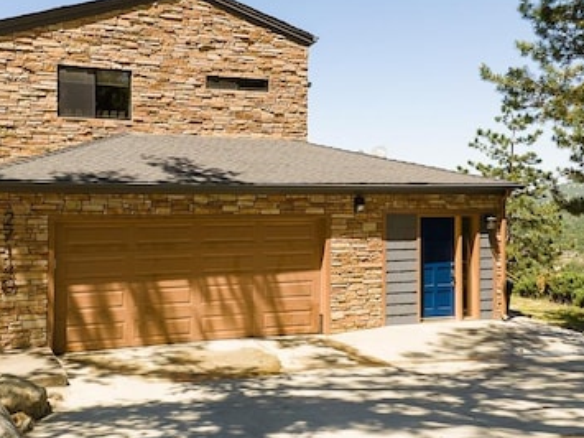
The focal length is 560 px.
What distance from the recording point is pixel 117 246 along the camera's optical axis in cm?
1092

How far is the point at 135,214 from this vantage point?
10.9m

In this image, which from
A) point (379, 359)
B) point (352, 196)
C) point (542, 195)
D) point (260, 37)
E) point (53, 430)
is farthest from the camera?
point (542, 195)

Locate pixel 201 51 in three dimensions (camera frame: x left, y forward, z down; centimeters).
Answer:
(252, 1499, -462)

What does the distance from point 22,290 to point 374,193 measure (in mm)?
7727

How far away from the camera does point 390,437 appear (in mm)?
6827

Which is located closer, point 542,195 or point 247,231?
point 247,231

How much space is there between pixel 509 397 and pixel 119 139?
1005cm

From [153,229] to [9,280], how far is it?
114 inches

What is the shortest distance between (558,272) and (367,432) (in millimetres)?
21815

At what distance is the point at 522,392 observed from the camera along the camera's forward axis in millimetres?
9033

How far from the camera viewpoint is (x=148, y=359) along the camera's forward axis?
1029 cm

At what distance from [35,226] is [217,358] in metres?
4.24

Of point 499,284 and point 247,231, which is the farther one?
point 499,284

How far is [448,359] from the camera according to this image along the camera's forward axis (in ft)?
35.9

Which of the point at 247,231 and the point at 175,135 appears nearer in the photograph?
the point at 247,231

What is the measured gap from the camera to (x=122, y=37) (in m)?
14.0

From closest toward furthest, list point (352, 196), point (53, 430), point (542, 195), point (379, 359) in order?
1. point (53, 430)
2. point (379, 359)
3. point (352, 196)
4. point (542, 195)

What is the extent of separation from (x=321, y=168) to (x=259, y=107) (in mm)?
3484

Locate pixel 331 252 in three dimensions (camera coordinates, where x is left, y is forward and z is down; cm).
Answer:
(-83, 1271, 73)

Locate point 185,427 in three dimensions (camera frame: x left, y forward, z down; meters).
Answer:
(1.36, 7.04, 2.59)

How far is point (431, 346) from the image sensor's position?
11.8m

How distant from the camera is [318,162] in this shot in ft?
46.2
